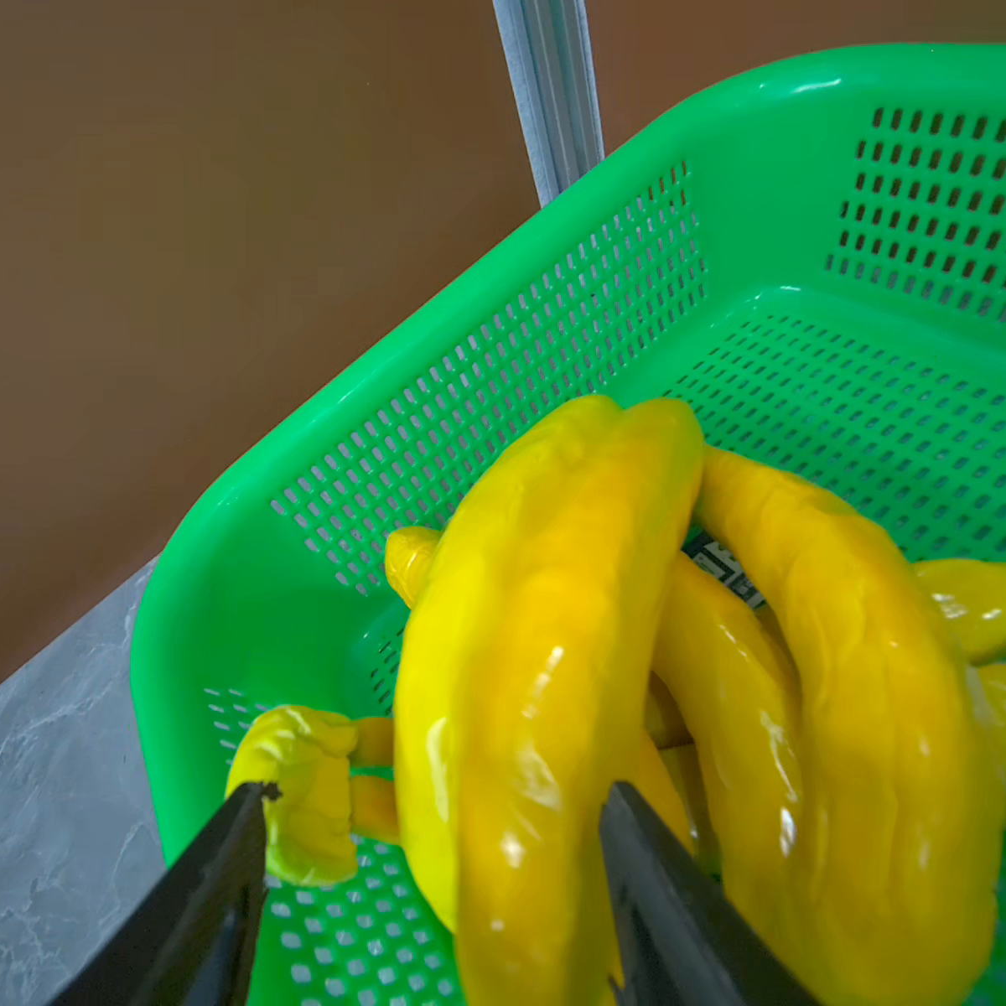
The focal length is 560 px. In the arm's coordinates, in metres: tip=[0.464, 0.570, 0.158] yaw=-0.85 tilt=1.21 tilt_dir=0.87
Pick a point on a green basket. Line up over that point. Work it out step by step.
Green basket: at (954, 73)
Spot straight below the gripper: (459, 829)
Offset right in the picture: about 0.194 m
Offset up in the picture: about 0.225 m
Picture right, in the arm's axes = (cos(yaw), sin(yaw)) = (cos(-0.85), sin(-0.85)) = (0.660, -0.751)
Picture up, in the arm's axes = (-sin(yaw), cos(yaw)) = (0.751, 0.660)
Move = offset right * picture right + offset up * picture up = 0.194 * (0.660, -0.751) + 0.225 * (0.751, 0.660) = (0.297, 0.003) m
Goal = tip + move = (0.464, 0.570) + (0.297, 0.003) = (0.761, 0.573) m
Distance to move = sqrt(0.297^2 + 0.003^2) = 0.297 m
Lined up to begin with (within 0.02 m)? 0.297 >= 0.02, so no
